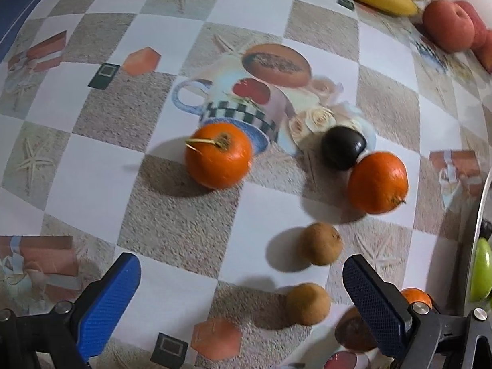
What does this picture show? Your blue-padded gripper is over a checked tablecloth with small orange, brown and black round items on it.
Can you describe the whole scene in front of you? You are looking down at a table covered with a grey and white checked cloth printed with starfish, cups and other designs. Several round, fruit-like items in orange, brown and black rest on it, with red and yellow ones at the top right corner. Your two blue-padded fingers reach in from the bottom, and the edge of a container holding something green shows at the right.
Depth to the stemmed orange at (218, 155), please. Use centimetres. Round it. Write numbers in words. Twelve centimetres.
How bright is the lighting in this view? Bright, with soft shadows
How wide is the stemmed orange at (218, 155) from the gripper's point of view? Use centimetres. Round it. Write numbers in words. Four centimetres.
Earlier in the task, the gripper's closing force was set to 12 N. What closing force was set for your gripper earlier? The closing force was set to 12 N.
